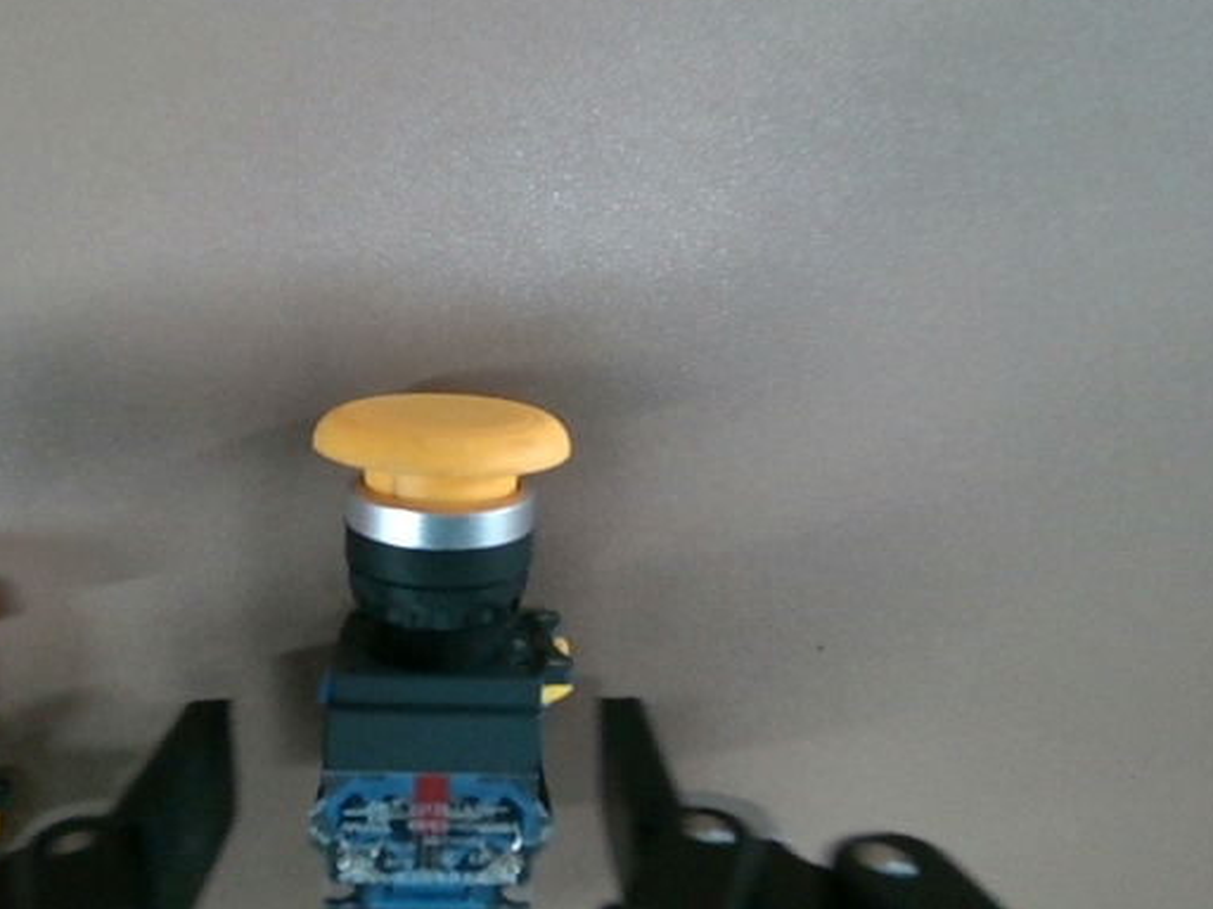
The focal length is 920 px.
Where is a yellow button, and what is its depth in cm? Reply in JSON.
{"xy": [456, 448], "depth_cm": 14.3}
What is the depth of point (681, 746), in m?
0.170
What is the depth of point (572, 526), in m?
0.165
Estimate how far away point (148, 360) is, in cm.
15.9
